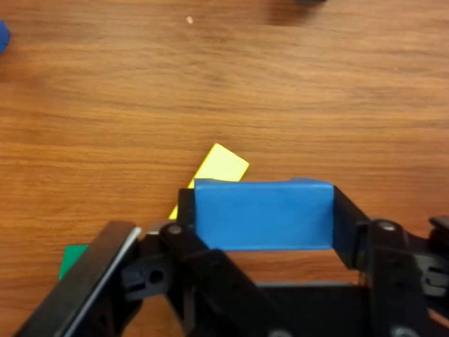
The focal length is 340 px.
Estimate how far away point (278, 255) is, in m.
0.271
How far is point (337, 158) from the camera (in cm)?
27.2
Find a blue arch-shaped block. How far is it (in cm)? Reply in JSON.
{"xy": [263, 215], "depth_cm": 15.4}
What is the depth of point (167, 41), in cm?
26.5
